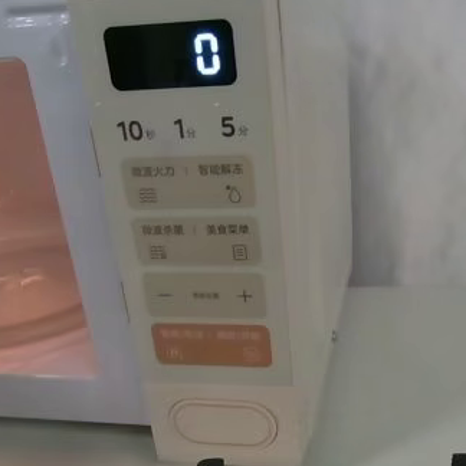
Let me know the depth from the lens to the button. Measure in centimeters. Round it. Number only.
29
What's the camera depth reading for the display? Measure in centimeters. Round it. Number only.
22
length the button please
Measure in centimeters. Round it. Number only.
6
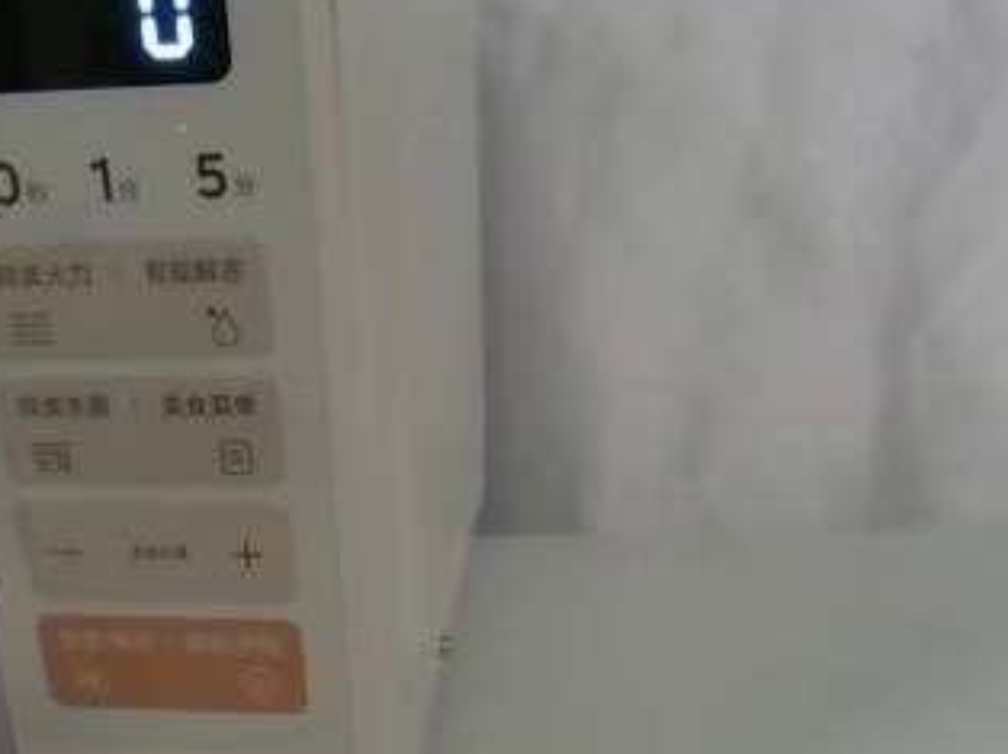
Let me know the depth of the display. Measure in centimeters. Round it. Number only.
22
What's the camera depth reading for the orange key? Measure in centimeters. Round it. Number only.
27
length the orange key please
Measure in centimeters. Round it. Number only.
6
